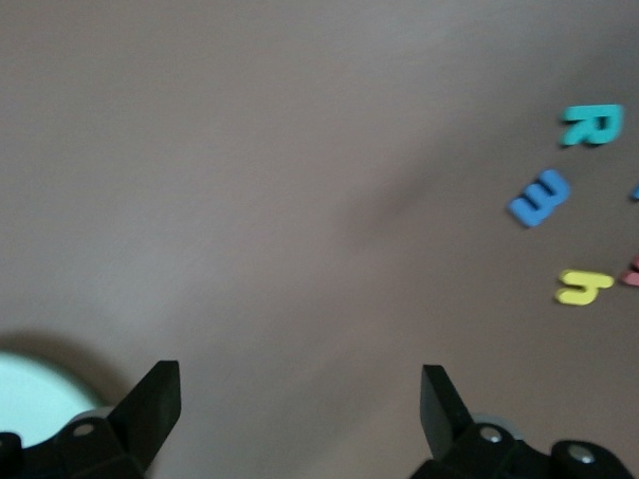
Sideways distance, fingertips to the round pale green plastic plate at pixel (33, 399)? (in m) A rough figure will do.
0.23 m to the left
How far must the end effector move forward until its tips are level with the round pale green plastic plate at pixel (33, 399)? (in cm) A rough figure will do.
16 cm
